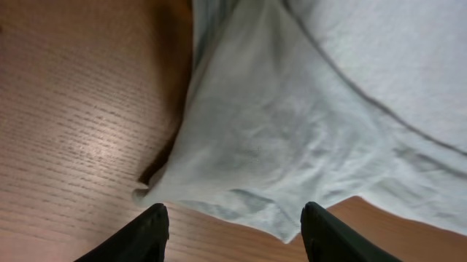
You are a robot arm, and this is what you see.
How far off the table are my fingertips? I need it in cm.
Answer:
8.9 cm
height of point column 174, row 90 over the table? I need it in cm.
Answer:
0.0 cm
